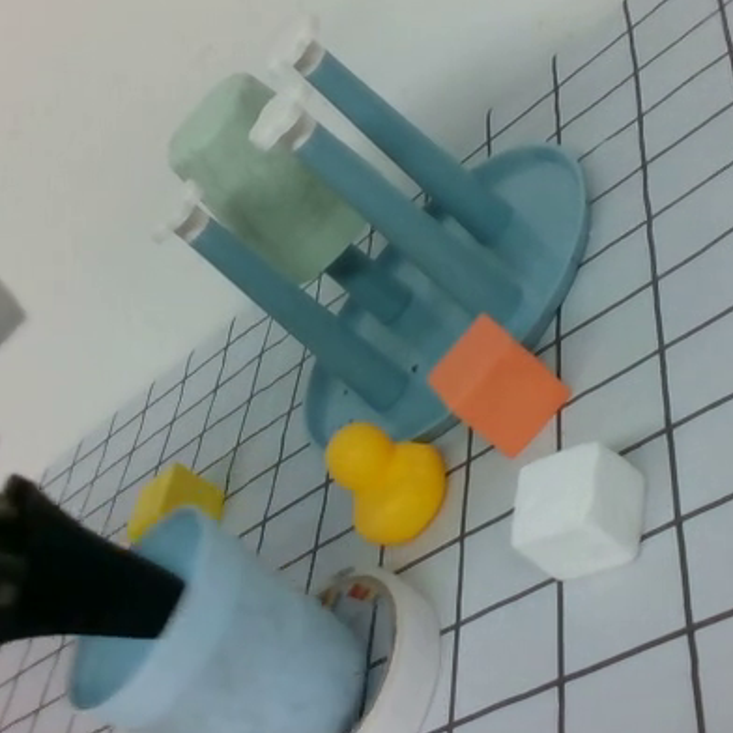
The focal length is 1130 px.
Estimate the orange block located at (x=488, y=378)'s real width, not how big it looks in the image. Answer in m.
0.042 m.
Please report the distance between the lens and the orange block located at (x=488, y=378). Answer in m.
0.384 m.
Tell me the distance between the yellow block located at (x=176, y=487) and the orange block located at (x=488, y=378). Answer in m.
0.222 m.
